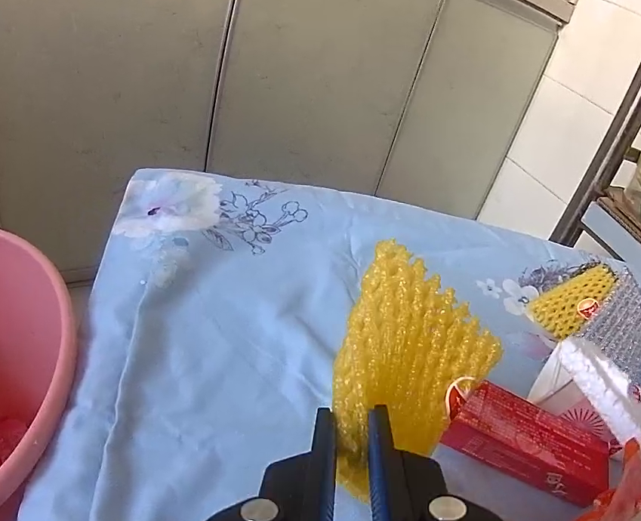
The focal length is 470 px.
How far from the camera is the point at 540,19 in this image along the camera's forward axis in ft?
2.911

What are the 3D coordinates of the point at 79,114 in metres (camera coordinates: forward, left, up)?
(0.654, 0.388, 0.241)

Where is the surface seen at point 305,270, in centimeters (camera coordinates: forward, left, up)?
(31.5, 1.0, -0.7)

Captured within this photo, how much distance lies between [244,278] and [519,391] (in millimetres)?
192

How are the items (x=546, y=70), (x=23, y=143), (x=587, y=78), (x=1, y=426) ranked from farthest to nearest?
(x=546, y=70) > (x=587, y=78) > (x=23, y=143) > (x=1, y=426)

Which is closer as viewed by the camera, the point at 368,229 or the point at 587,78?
the point at 368,229

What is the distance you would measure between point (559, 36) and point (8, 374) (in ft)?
4.021

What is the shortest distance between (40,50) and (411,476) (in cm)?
74.1

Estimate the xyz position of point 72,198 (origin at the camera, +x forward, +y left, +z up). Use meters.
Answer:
(0.738, 0.438, 0.116)

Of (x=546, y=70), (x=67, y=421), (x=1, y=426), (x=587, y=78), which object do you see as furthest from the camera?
(x=546, y=70)

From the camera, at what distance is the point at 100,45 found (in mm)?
602

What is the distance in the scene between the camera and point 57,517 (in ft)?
0.467

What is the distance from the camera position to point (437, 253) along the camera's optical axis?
14.50 inches

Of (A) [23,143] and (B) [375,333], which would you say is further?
(A) [23,143]

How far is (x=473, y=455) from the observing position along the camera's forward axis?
0.220 m

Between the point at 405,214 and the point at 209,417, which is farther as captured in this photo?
the point at 405,214

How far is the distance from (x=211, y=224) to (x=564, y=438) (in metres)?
0.262

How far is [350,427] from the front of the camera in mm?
127

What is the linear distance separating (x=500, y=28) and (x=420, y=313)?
3.163 feet

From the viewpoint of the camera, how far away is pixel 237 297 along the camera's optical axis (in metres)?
0.279

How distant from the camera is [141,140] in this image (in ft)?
2.416

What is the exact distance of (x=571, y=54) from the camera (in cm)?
92.2

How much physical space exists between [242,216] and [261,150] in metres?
0.547
